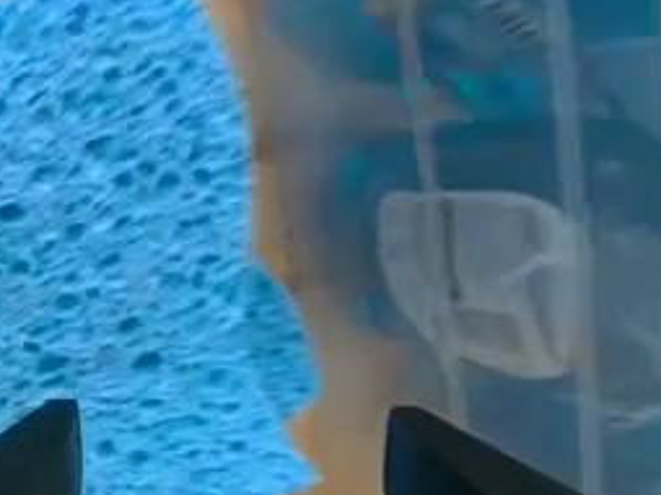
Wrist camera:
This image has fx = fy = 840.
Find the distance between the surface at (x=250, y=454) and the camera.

0.178 m

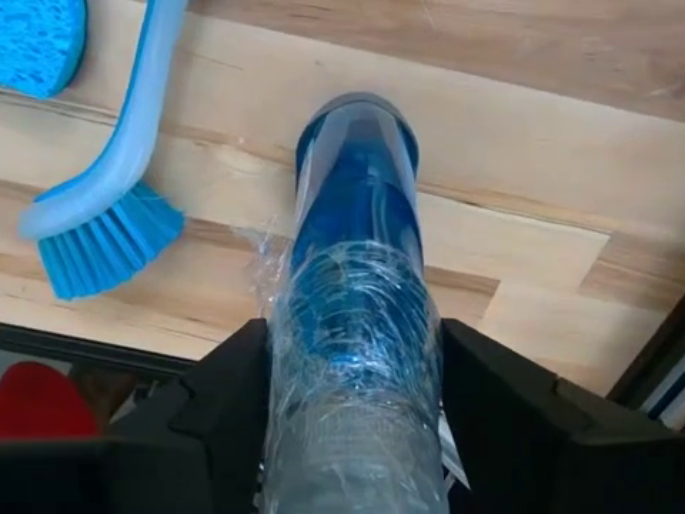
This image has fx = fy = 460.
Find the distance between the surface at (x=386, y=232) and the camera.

0.104 m

